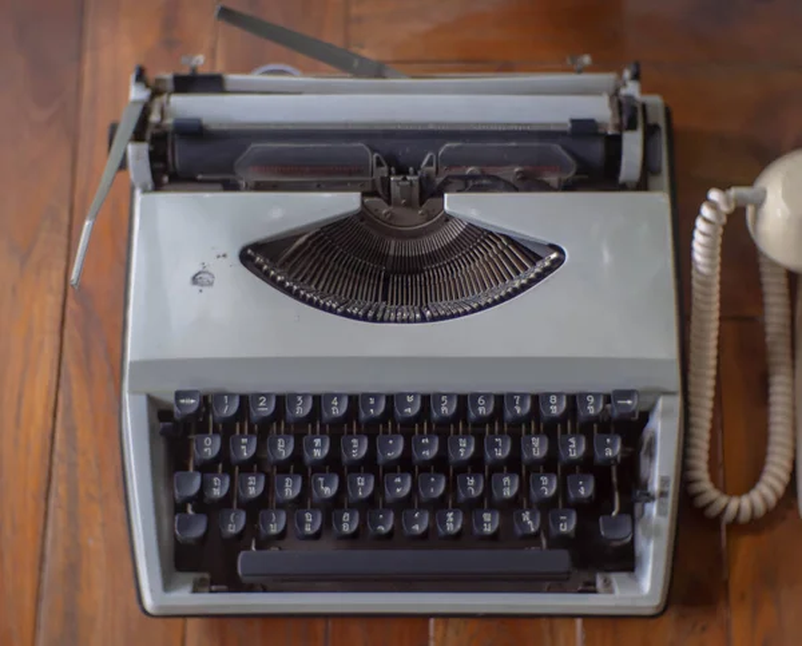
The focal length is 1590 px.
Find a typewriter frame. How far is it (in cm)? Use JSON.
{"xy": [189, 602], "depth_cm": 82.9}
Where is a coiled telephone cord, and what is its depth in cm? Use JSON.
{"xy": [710, 360], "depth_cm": 85.9}
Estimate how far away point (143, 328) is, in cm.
83.6
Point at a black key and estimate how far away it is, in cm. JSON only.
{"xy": [403, 566], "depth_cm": 82.0}
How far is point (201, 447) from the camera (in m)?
0.823
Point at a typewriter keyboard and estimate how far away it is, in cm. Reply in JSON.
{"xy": [404, 487], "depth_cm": 81.8}
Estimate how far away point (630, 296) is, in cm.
83.9
